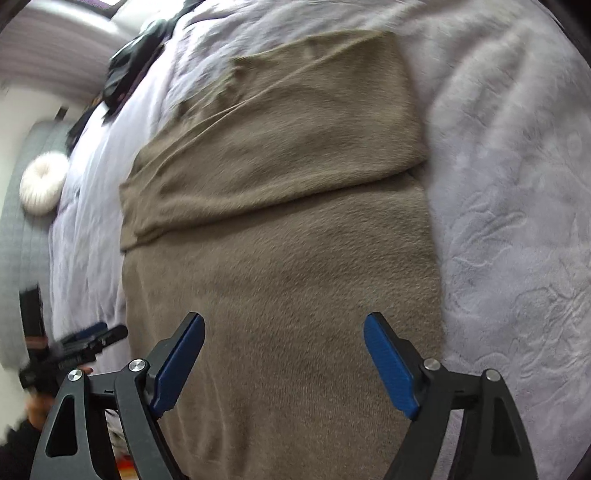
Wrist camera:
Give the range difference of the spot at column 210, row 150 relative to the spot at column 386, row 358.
Roughly 0.175 meters farther from the camera.
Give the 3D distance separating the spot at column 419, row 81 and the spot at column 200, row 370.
Straight line: 0.360 meters.
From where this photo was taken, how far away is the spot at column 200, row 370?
Its depth is about 0.218 meters.
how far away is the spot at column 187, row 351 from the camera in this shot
I'd say 0.088 meters.
